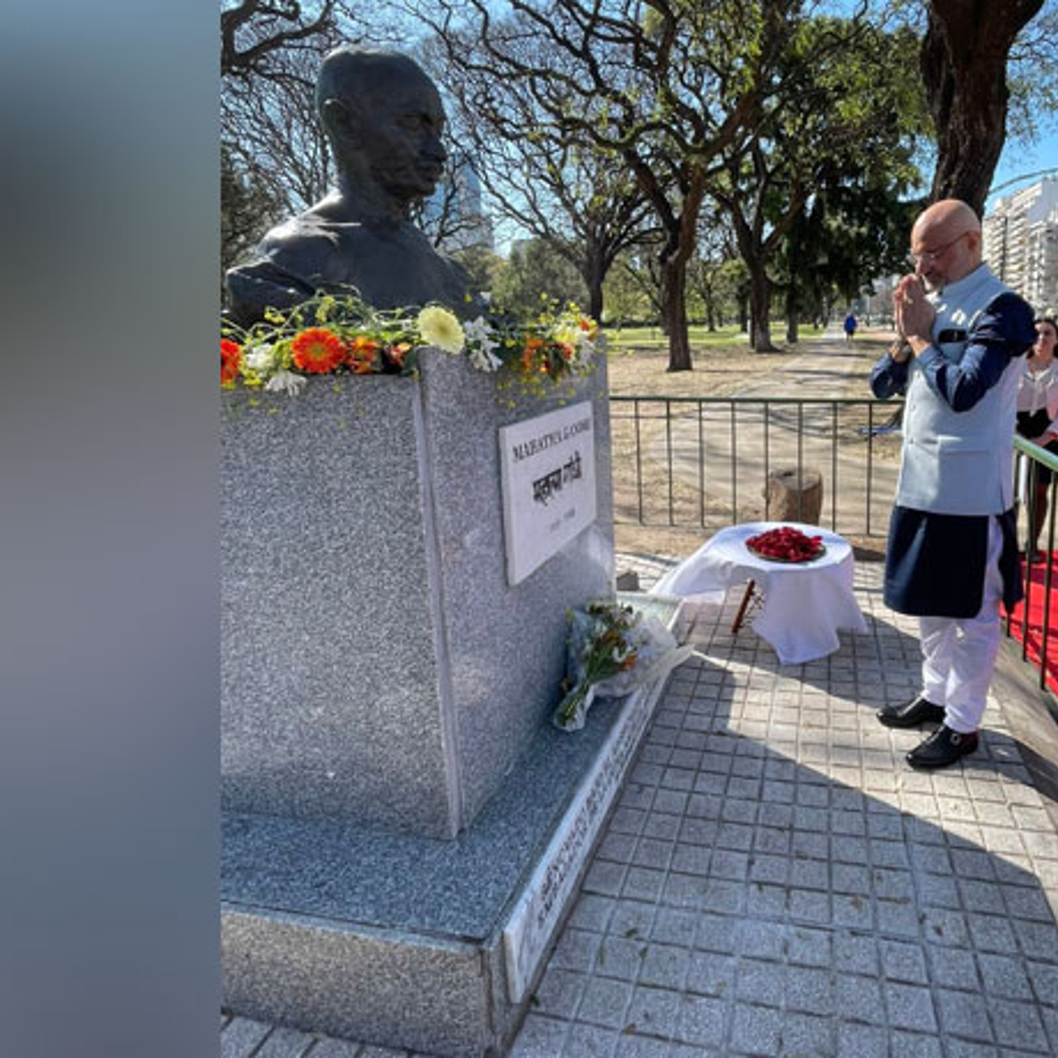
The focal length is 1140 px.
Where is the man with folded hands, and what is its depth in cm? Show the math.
Location: (953, 470)
Opposite edges: (944, 764), (953, 203)
Size in the image = sqrt((953 - 944)^2 + (764 - 203)^2) = 561 px
Actual size: about 164.5 cm
Depth = focal length * actual size / size in the image = 1140 * 164.5 / 561 = 334.3 cm
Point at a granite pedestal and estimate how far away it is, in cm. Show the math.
Location: (389, 594)
Opposite edges: (357, 819), (422, 350)
Size in the image = sqrt((422 - 357)^2 + (819 - 350)^2) = 473 px
Actual size: about 111.8 cm
Depth = focal length * actual size / size in the image = 1140 * 111.8 / 473 = 269.5 cm
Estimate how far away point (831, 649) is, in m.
4.33
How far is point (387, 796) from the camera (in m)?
2.74
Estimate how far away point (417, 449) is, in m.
2.54
